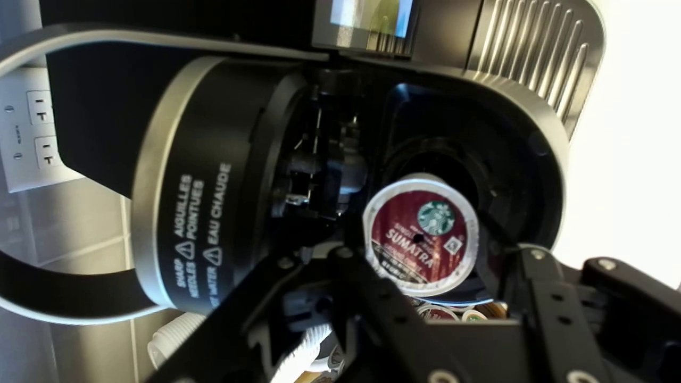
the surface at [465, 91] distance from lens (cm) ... 18
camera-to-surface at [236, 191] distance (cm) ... 12
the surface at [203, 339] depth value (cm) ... 9
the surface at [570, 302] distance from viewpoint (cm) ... 9
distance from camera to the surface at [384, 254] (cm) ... 16
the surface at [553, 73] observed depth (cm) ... 38
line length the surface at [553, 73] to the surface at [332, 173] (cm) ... 30
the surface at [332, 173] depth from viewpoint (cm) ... 19
